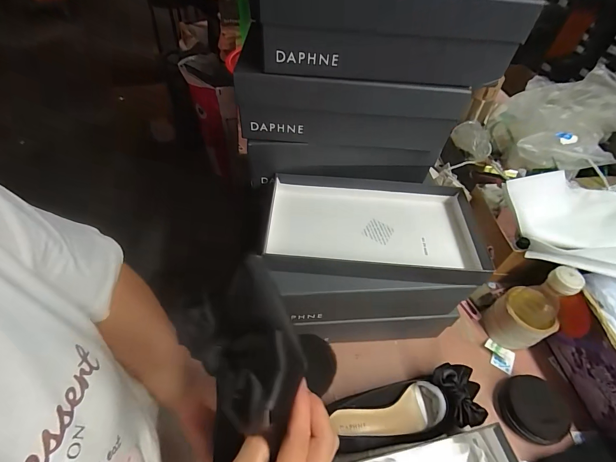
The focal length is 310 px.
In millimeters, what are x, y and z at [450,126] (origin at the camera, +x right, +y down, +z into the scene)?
(197, -144, 432)

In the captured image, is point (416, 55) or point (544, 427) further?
point (544, 427)

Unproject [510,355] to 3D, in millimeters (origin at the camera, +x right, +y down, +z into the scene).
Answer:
(359, 220, 555)

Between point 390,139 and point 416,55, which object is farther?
point 390,139

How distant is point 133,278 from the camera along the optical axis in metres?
0.391

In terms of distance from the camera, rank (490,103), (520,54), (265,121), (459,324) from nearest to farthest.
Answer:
1. (265,121)
2. (459,324)
3. (490,103)
4. (520,54)

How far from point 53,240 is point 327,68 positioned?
335 millimetres

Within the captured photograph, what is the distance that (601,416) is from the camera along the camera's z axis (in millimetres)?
480

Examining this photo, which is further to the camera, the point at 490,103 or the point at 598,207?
the point at 490,103

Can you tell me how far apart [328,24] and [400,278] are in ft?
1.036

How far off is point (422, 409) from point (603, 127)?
0.698 meters

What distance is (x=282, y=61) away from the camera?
36.8 centimetres

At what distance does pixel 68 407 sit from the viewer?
0.219m

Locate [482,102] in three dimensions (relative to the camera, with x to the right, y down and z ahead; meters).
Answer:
(0.441, -0.326, 0.792)

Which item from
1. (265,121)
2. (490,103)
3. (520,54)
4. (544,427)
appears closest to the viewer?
(265,121)

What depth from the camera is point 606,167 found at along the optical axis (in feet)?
2.400

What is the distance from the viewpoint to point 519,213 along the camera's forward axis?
579mm

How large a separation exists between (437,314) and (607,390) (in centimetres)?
26.5

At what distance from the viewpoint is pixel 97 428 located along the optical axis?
0.236 m

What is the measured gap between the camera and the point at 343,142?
17.96 inches

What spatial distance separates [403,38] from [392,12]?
0.033 metres

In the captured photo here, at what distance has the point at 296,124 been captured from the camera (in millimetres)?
431

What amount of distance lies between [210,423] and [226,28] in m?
1.506
